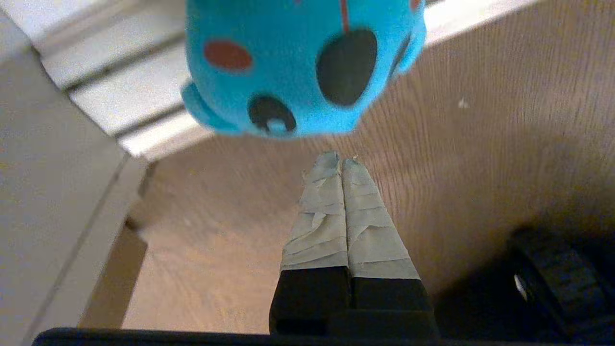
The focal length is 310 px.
Between the surface at (399, 144) and the surface at (554, 199), what's closest to the camera? -> The surface at (399, 144).
the depth at the surface at (411, 188)? [m] No need to be exact. -> 0.48 meters.
Find the depth of the surface at (455, 207). [m] No need to be exact. -> 0.52 meters.
